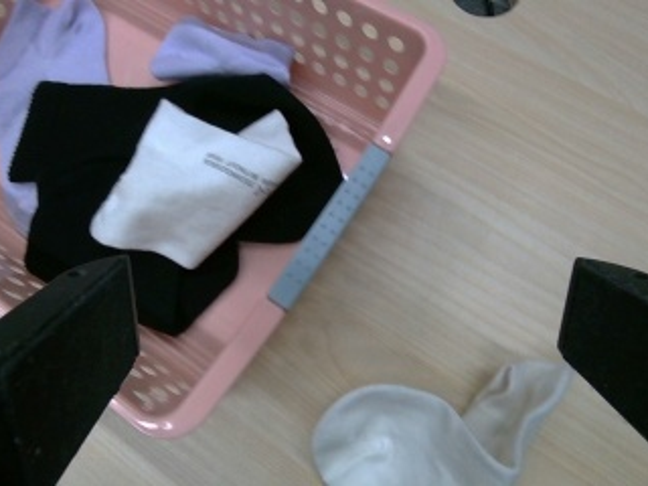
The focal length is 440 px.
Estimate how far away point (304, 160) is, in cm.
25.8
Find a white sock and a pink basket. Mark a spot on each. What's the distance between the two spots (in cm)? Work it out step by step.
White sock: at (393, 440), depth ≈ 22.8 cm
Pink basket: at (371, 55), depth ≈ 23.2 cm
Gap across the image ≈ 20.2 cm
Depth gap = 23.2 - 22.8 = 0.4 cm
Total distance = sqrt(gap across the image^2 + depth gap^2) = sqrt(20.2^2 + 0.4^2) = 20.2 cm
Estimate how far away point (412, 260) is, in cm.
25.6
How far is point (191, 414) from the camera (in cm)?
15.9
